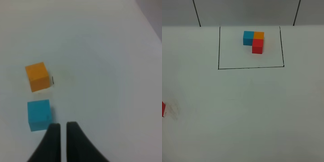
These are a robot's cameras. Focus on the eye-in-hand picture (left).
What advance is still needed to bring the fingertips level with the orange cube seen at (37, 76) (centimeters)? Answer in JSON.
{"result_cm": 27.3}

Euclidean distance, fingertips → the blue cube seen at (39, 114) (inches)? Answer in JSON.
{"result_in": 9.3}

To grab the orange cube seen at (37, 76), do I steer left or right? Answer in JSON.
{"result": "left"}

